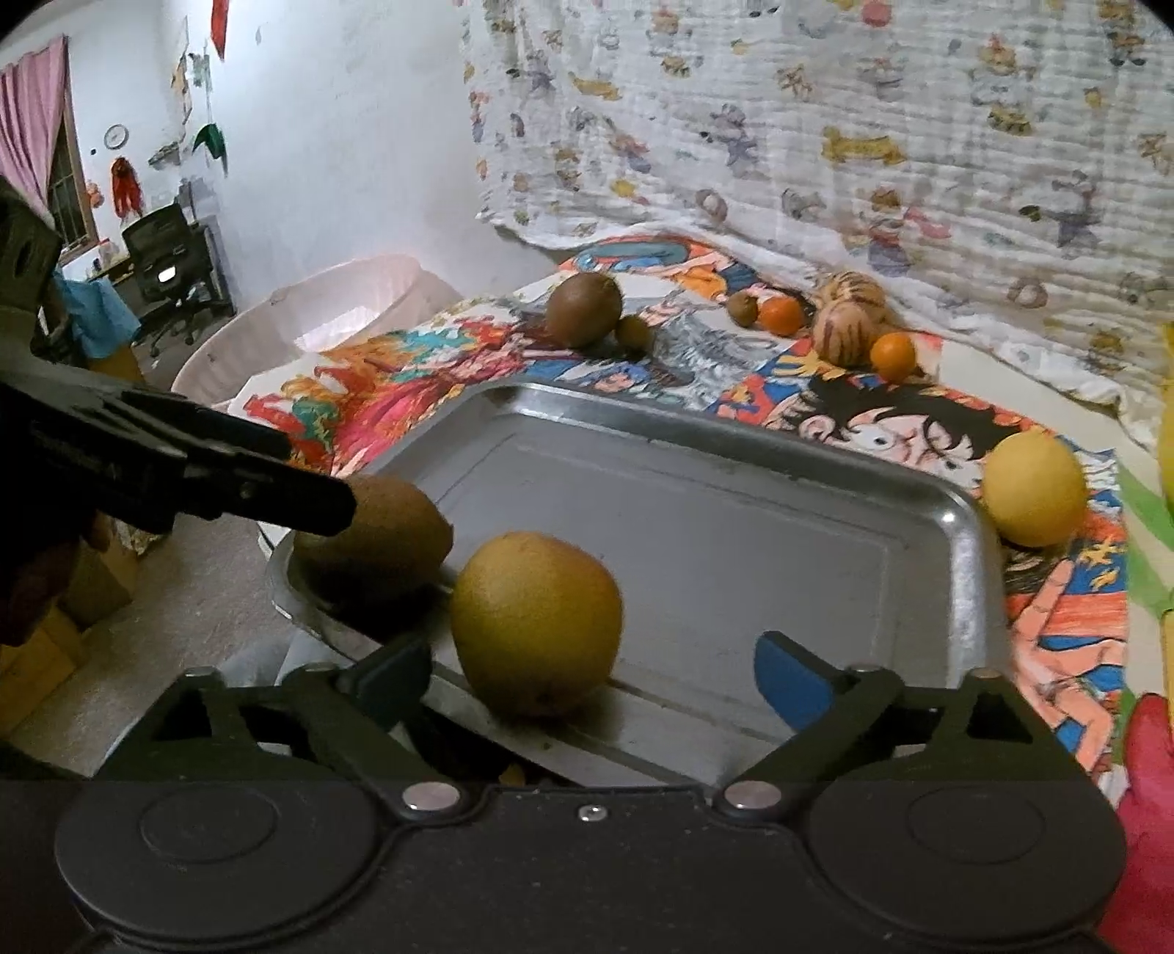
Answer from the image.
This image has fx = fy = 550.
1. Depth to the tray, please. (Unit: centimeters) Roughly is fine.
24 centimetres
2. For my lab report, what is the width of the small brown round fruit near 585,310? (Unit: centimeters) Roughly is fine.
6 centimetres
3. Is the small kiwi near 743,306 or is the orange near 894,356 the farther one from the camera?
The small kiwi
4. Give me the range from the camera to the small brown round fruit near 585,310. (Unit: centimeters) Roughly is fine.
37 centimetres
